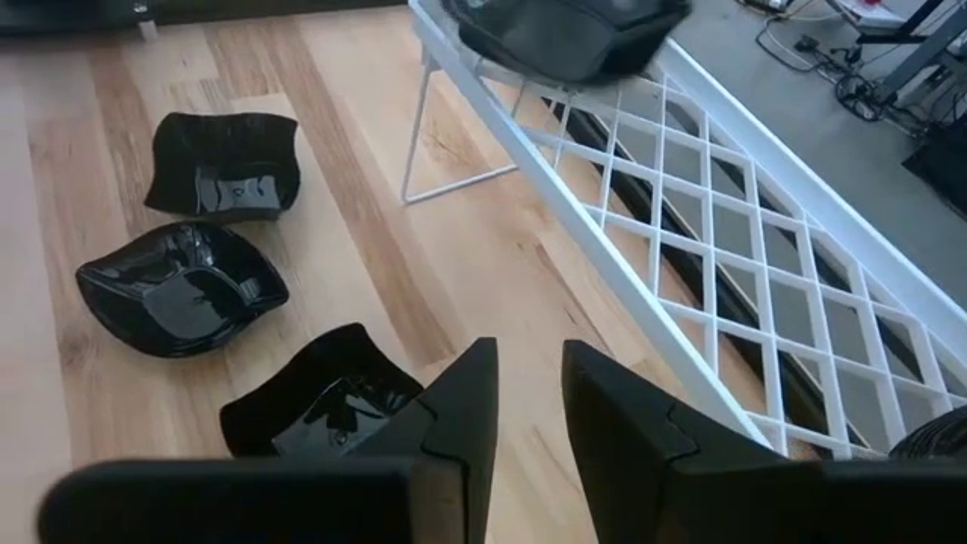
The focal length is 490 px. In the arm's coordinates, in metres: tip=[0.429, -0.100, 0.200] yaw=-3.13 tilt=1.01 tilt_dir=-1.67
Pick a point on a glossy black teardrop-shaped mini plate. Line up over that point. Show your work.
Glossy black teardrop-shaped mini plate: at (179, 289)
Spot straight below the gripper: (437, 521)
Offset right in the image ≈ -0.157 m
Offset up in the image ≈ 0.108 m
Image right, in the arm's axes = (cos(yaw), sin(yaw)) = (cos(-3.13), sin(-3.13)) = (-1.000, -0.012)
Image up, in the arm's axes = (-sin(yaw), cos(yaw)) = (0.012, -1.000)
Move = offset right × image right + offset up × image up = -0.157 × (-1.000, -0.012) + 0.108 × (0.012, -1.000) = (0.158, -0.106) m
Goal = tip + move = (0.429, -0.100) + (0.158, -0.106) = (0.587, -0.206) m
Distance to move = √(0.158² + (-0.106)²) = 0.190 m
Lined up before moving (within 0.02 m)? 0.190 ≥ 0.02, so no
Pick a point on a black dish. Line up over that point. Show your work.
Black dish: at (576, 43)
Spot straight below the gripper: (437, 521)
Offset right in the image ≈ 0.034 m
Offset up in the image ≈ 0.164 m
Image right, in the arm's axes = (cos(yaw), sin(yaw)) = (cos(-3.13), sin(-3.13)) = (-1.000, -0.012)
Image up, in the arm's axes = (-sin(yaw), cos(yaw)) = (0.012, -1.000)
Move = offset right × image right + offset up × image up = 0.034 × (-1.000, -0.012) + 0.164 × (0.012, -1.000) = (-0.032, -0.164) m
Goal = tip + move = (0.429, -0.100) + (-0.032, -0.164) = (0.397, -0.264) m
Distance to move = √((-0.032)² + (-0.164)²) = 0.167 m
Lined up before moving (within 0.02 m)? 0.167 ≥ 0.02, so no
